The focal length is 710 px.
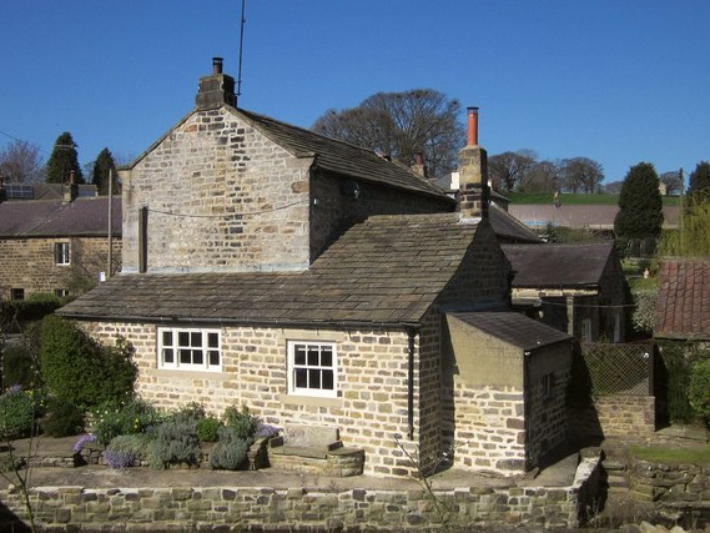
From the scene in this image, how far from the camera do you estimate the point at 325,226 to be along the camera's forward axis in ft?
60.0

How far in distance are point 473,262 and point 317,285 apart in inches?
147

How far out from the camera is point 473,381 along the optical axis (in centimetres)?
1466

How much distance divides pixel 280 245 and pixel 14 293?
91.5 feet

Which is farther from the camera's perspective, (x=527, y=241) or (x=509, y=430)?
(x=527, y=241)

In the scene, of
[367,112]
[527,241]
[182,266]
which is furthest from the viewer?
[367,112]

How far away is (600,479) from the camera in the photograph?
15240 mm

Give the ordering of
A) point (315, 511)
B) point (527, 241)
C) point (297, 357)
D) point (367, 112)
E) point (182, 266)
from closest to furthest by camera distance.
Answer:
point (315, 511) < point (297, 357) < point (182, 266) < point (527, 241) < point (367, 112)

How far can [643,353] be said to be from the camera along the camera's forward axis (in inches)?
719

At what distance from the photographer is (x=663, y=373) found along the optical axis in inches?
747

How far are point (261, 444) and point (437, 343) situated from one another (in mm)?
4287

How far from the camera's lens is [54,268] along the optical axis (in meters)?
38.8

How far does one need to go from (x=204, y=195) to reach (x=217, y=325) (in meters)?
4.37

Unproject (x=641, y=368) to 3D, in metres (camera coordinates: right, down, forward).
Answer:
(7.43, 2.65, 18.34)

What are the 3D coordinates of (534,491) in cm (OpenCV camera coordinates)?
(334, 418, 1311)

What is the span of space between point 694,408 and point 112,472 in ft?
46.1

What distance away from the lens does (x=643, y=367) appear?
18.3 metres

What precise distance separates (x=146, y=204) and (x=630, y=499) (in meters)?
14.5

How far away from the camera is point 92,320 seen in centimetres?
1841

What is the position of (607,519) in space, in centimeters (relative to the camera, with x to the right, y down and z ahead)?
(501, 504, 1402)

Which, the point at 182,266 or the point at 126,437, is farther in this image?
the point at 182,266

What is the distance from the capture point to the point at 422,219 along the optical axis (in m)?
18.1

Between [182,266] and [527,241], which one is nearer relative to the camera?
[182,266]
